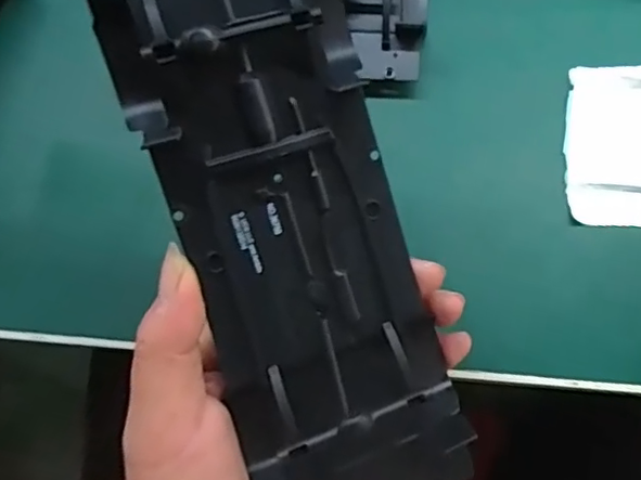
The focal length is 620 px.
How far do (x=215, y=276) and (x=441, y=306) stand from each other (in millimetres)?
79

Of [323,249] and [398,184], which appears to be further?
[398,184]

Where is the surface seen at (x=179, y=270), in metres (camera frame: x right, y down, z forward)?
(-0.041, 0.008, 0.196)

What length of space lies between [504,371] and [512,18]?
16.7 cm

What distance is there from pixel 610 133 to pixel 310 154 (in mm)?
160

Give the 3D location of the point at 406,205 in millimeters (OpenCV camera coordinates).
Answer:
(37, -15, 261)

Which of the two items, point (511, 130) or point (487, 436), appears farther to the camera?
point (487, 436)

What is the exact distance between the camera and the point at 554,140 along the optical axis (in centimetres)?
27.6

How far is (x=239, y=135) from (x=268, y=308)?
0.184ft

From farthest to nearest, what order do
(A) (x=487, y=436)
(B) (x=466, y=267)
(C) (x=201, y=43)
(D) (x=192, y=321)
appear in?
(A) (x=487, y=436) → (B) (x=466, y=267) → (D) (x=192, y=321) → (C) (x=201, y=43)

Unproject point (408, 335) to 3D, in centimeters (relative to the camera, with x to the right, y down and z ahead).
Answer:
(3.1, 3.2, 21.6)

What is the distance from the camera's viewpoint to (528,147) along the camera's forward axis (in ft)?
0.90

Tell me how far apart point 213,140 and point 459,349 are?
120 mm

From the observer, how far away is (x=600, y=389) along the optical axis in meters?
0.25

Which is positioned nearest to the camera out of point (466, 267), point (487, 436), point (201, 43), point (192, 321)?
point (201, 43)

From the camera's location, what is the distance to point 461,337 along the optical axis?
236 mm

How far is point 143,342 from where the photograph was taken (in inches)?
7.76

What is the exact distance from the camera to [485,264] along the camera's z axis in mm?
257

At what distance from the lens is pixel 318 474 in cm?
21.1

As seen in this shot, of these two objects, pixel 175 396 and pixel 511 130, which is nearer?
pixel 175 396

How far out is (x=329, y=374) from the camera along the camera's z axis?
0.681 feet

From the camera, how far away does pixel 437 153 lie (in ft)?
0.89

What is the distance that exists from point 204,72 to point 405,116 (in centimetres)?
11.5
